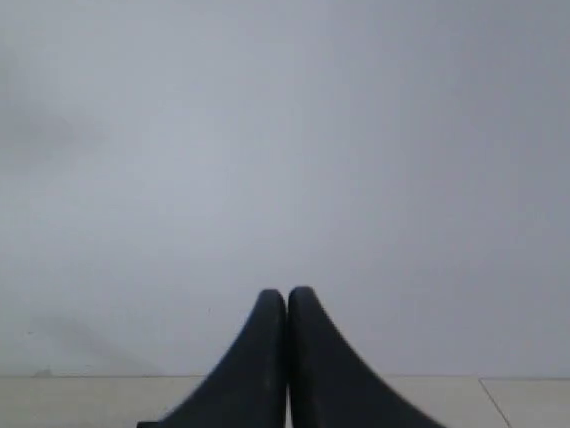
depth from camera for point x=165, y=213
Its depth is about 22 in.
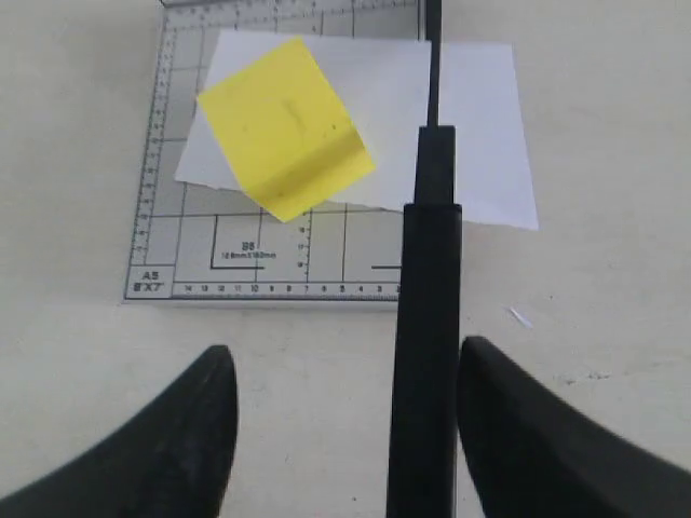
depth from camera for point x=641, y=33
Its depth is about 13 in.
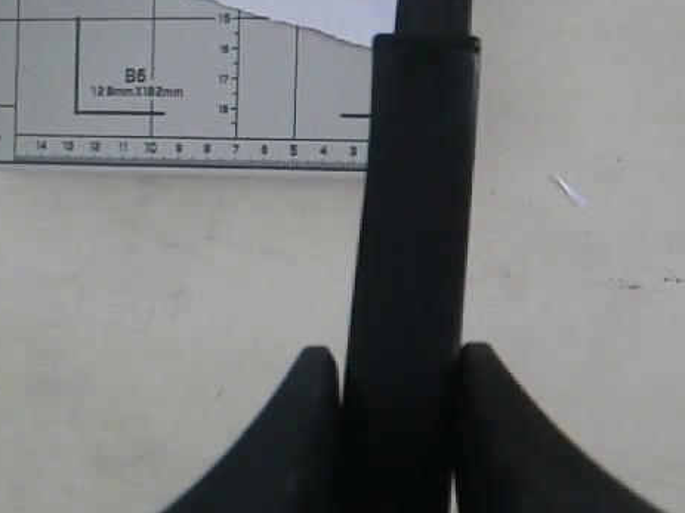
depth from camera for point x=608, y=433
Its depth is about 10 in.
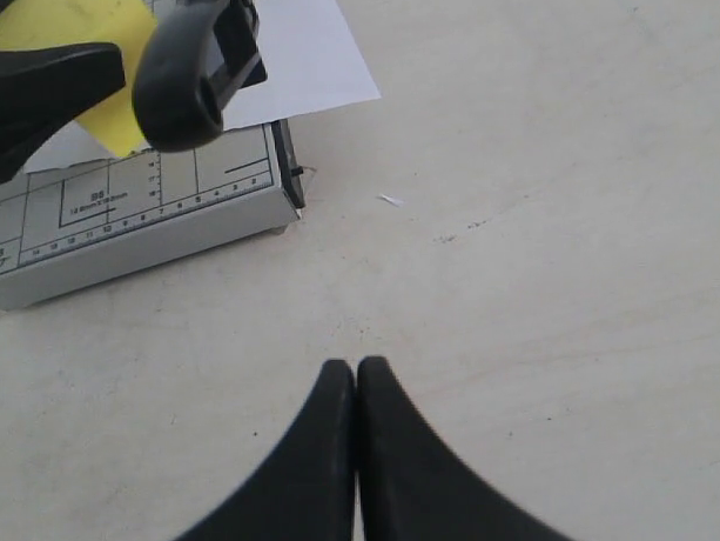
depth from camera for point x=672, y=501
Its depth is about 9 in.
